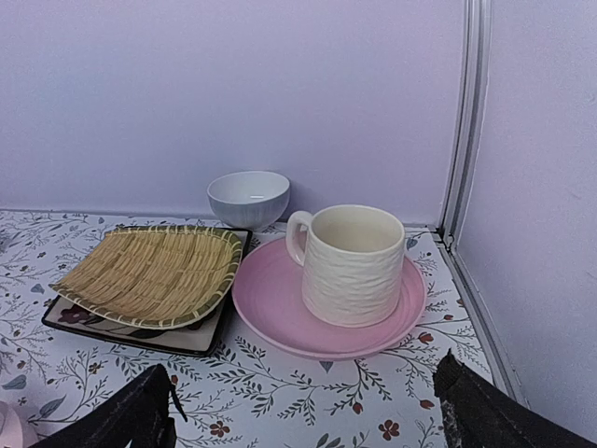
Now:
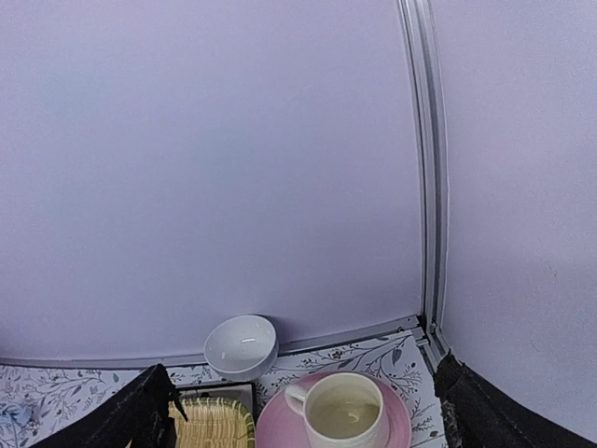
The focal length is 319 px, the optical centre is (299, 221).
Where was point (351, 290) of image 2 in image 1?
[375, 168]
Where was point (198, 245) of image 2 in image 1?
[238, 78]
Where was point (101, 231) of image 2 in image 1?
[146, 52]
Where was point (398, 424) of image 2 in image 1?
[410, 291]
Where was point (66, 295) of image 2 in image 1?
[83, 124]
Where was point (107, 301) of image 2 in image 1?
[124, 132]
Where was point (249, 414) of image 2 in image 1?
[239, 243]
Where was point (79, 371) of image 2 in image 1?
[65, 214]
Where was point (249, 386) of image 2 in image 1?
[245, 233]
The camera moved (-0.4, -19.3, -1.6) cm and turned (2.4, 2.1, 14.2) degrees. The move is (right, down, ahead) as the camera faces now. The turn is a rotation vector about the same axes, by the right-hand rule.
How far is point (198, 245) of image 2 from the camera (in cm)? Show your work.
In image 1: (238, 78)
Lens distortion: too large to triangulate
Estimated depth ≈ 44.4 cm
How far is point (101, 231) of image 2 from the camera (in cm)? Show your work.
In image 1: (146, 52)
Lens distortion: too large to triangulate
Estimated depth ≈ 42.5 cm
